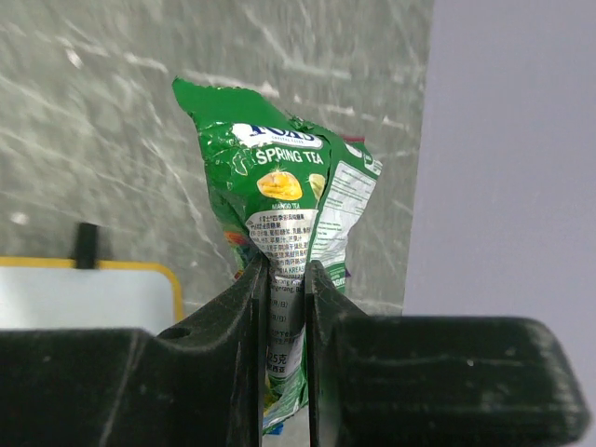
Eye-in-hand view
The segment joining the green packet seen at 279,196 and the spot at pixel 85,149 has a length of 20.2 centimetres.
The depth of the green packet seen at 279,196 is 12.4 centimetres.
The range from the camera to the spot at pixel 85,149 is 25.6 centimetres.
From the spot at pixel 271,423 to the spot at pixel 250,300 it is 7.0 centimetres.
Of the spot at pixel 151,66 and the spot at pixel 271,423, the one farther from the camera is the spot at pixel 151,66.
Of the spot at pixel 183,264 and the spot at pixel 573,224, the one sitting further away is the spot at pixel 573,224.
